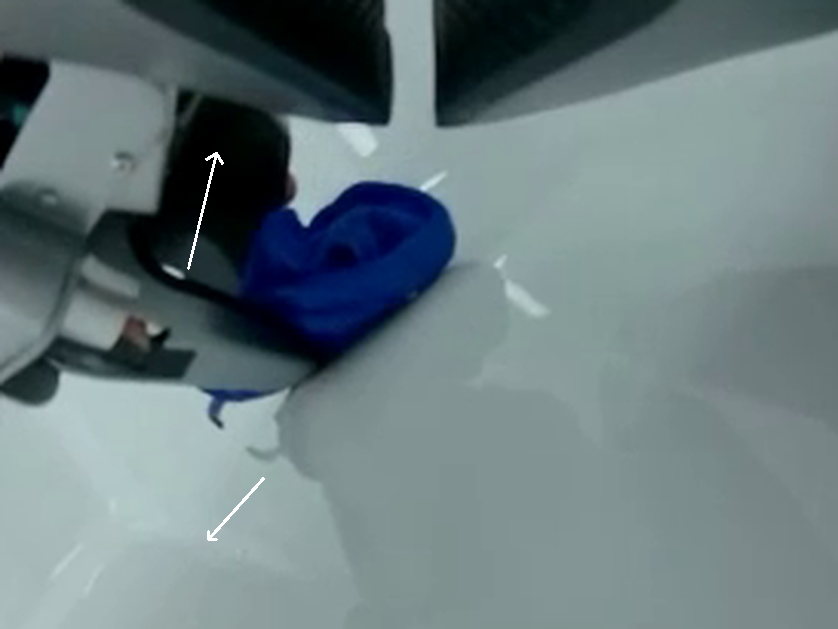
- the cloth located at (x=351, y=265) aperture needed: 0.049 m
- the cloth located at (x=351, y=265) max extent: 0.079 m
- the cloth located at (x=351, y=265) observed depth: 0.179 m
